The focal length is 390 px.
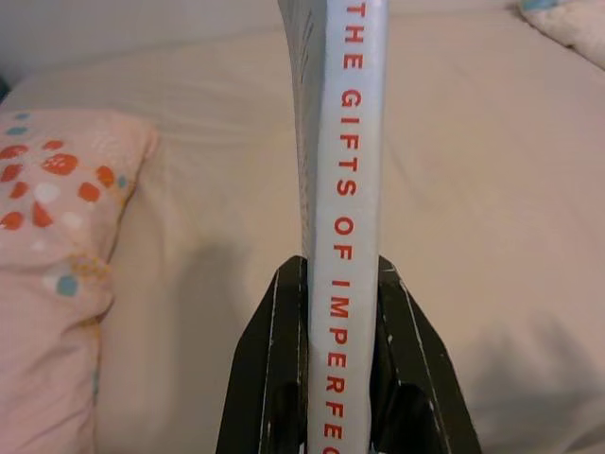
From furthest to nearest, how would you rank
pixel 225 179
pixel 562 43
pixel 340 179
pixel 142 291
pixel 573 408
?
pixel 562 43 > pixel 225 179 > pixel 142 291 > pixel 573 408 > pixel 340 179

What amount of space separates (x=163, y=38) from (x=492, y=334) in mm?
874

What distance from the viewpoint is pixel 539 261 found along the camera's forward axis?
0.446 metres

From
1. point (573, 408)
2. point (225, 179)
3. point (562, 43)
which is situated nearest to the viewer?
point (573, 408)

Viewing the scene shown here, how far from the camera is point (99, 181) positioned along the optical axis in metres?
0.494

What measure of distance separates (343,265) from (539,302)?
43.4cm

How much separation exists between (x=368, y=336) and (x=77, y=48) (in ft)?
3.381

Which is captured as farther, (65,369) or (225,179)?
(225,179)

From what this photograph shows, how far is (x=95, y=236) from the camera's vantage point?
0.454 meters

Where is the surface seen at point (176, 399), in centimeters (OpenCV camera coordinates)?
(-12.6, 17.4, 38.5)

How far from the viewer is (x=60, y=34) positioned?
835 mm

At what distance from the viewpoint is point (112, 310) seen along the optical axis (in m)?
0.459

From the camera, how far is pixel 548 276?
43.4cm

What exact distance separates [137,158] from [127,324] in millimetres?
259

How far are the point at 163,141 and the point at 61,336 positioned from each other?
1.229 feet

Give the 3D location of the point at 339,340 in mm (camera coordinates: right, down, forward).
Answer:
(7, 21, 69)

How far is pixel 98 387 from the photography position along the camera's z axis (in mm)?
405

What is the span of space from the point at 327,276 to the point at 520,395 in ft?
1.299

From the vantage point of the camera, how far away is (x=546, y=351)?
0.385 meters

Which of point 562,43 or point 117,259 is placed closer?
point 117,259

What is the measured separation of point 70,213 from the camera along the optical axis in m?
0.439

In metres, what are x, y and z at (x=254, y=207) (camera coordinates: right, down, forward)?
(-0.066, -0.025, 0.532)
